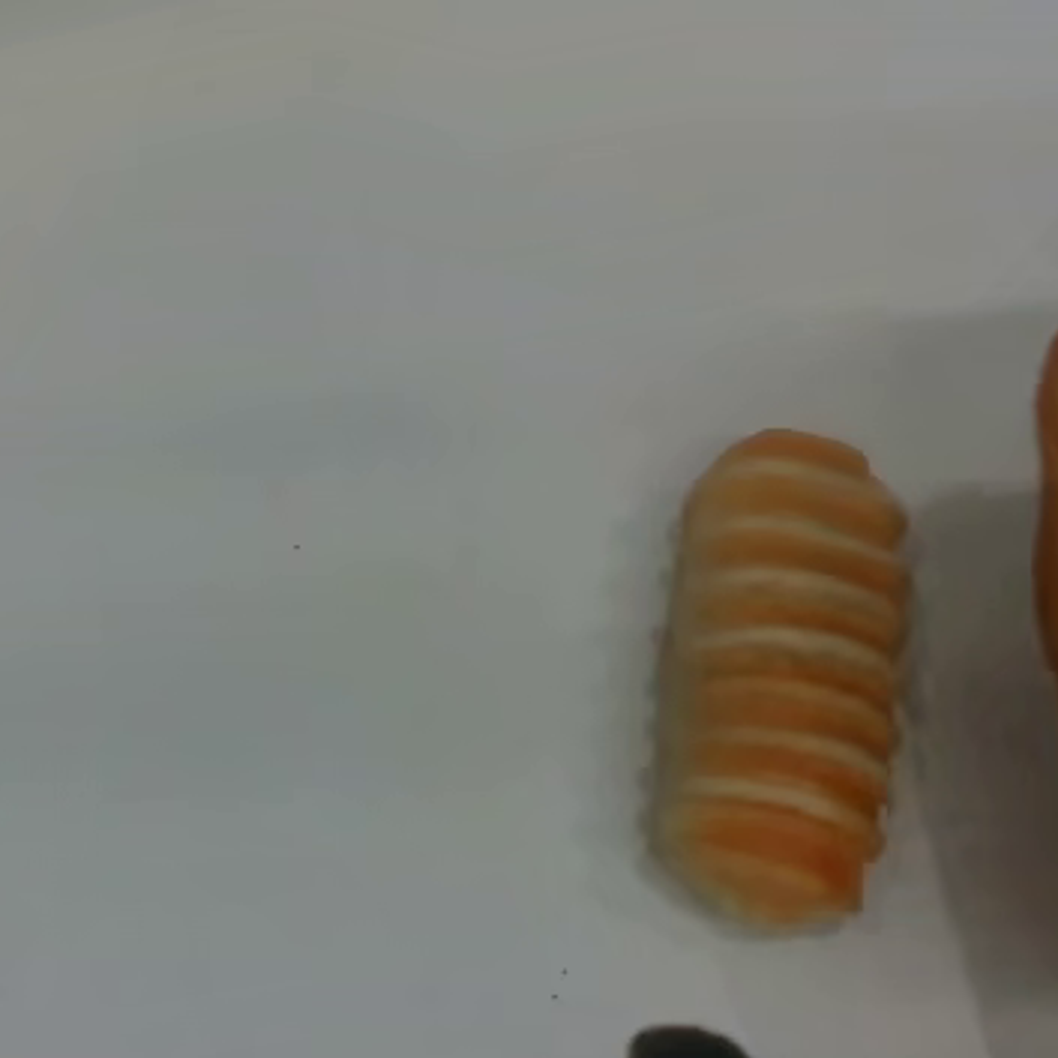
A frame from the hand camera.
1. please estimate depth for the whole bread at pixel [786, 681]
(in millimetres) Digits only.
489
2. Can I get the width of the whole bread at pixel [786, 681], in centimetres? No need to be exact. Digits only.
7
